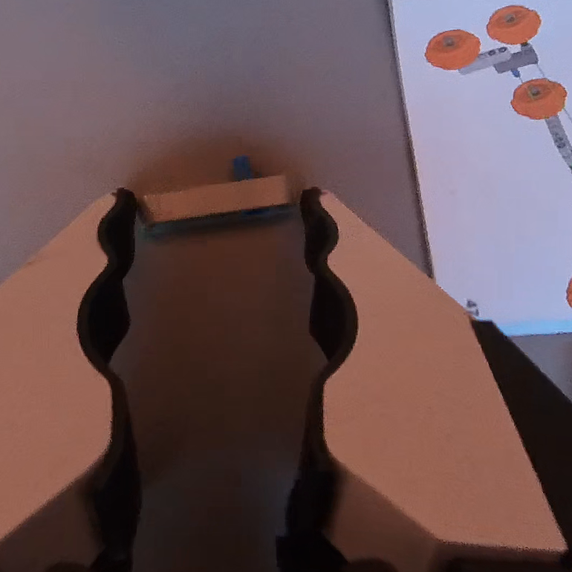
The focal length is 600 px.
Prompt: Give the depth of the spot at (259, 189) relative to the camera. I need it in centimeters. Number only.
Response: 14.9

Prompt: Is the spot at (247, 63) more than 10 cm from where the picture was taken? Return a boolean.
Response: true

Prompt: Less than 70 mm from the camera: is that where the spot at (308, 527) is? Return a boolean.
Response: false

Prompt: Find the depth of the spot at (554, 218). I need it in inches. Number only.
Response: 6.6

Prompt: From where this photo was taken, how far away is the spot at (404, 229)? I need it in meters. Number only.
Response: 0.161

